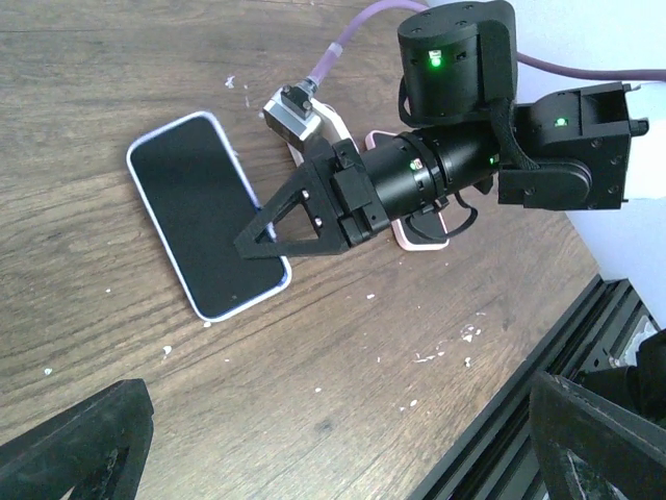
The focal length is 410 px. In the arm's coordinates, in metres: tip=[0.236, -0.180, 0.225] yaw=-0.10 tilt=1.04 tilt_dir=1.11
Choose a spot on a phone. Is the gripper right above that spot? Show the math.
Phone: pixel (198, 195)
Going straight down, the gripper lands at: (170, 450)
Gap right in the image ≈ -0.016 m, after correcting for the viewing angle (in raw pixels, the point is right of the landing spot)
Gap up in the image ≈ 0.180 m
Image right, in the arm's axes = (cos(yaw), sin(yaw)) = (cos(-0.10), sin(-0.10)) = (0.995, -0.100)
Image up, in the arm's axes = (-sin(yaw), cos(yaw)) = (0.100, 0.995)
Move = gap right · image right + gap up · image up = -0.016 · (0.995, -0.100) + 0.180 · (0.100, 0.995) = (0.002, 0.181) m
New position = tip + move = (0.236, -0.180) + (0.002, 0.181) = (0.238, 0.001) m
Distance to move = √(0.002² + 0.181²) = 0.181 m
Lined up (within 0.02 m)? 0.181 ≥ 0.02, so no
